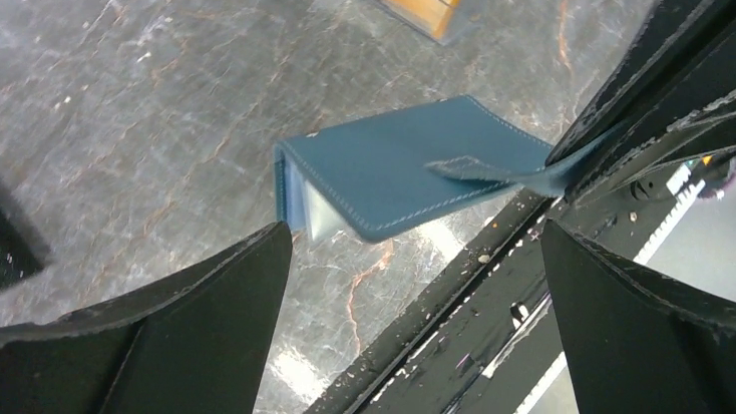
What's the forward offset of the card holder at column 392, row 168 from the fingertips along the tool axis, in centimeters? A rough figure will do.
3
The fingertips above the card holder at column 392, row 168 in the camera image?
No.
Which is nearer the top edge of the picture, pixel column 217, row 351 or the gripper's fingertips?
The gripper's fingertips.
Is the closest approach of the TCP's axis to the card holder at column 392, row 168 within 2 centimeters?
Yes.
